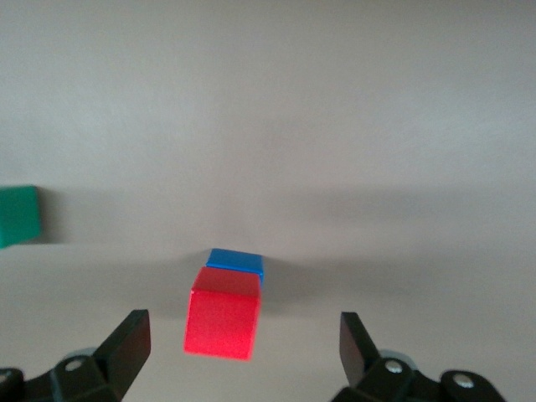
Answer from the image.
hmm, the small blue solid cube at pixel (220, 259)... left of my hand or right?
Left

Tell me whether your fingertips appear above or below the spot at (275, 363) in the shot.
Above

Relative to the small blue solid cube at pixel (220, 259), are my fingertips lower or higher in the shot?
Lower

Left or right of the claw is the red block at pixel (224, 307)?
Left

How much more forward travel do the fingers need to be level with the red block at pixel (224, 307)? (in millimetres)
71 mm

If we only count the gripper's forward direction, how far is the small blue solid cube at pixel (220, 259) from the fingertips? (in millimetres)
131 mm

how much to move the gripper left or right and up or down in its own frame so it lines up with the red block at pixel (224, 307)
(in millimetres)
Left by 22 mm / down by 26 mm

